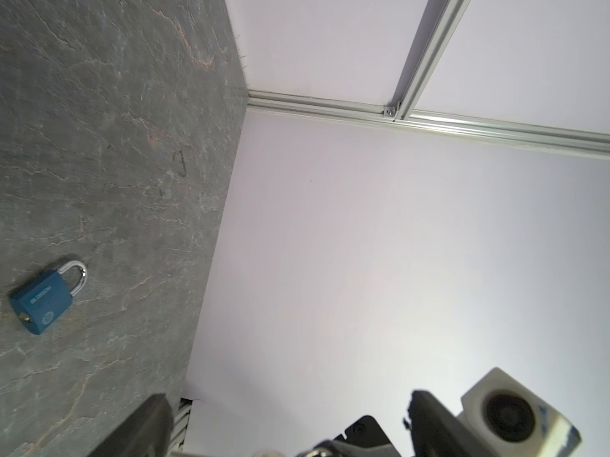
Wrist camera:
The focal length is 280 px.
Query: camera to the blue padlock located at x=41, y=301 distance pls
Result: approx. 8.9 in
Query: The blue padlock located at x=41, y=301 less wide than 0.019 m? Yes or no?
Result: no
